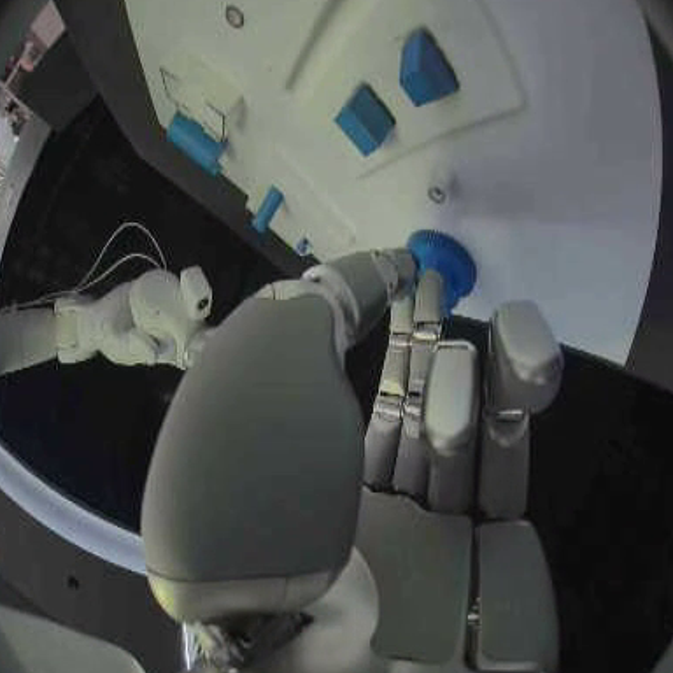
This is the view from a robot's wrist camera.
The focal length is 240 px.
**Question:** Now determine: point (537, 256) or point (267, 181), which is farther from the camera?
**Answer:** That's point (267, 181).

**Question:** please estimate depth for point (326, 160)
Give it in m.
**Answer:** Close to 0.151 m.

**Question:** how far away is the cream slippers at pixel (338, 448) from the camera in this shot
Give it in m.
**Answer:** I can't see the cream slippers here.

